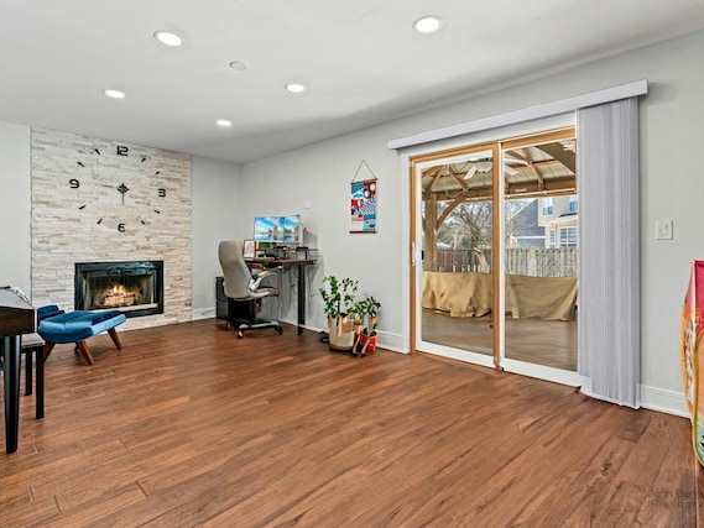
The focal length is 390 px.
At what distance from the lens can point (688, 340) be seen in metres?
2.08

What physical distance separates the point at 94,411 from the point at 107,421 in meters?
0.22

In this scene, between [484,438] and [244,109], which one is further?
[244,109]

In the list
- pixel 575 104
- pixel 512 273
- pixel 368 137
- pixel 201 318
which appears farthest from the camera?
pixel 201 318

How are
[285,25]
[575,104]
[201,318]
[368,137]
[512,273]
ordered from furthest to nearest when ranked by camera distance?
[201,318] → [368,137] → [512,273] → [575,104] → [285,25]

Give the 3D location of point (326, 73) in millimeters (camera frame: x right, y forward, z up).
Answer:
(-195, 2967, 1440)

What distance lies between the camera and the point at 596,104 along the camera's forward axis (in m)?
2.65

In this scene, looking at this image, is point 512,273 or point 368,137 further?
point 368,137

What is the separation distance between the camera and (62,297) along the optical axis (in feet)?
15.1

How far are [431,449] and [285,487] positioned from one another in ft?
2.54

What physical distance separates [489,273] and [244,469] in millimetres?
2534

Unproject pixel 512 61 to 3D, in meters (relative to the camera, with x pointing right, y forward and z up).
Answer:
(1.12, 2.73, 1.41)

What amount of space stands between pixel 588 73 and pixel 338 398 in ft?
9.47

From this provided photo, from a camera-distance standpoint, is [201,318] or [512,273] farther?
[201,318]

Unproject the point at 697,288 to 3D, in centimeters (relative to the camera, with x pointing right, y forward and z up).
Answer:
(176, 200, -13)

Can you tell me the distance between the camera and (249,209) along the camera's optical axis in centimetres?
608

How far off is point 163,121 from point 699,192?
4541mm

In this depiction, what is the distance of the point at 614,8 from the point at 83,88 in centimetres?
379

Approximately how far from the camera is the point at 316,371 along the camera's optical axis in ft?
10.9

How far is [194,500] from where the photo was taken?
164 centimetres

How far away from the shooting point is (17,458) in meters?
1.96

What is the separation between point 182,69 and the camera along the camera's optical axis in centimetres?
288

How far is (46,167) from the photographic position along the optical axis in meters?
4.44
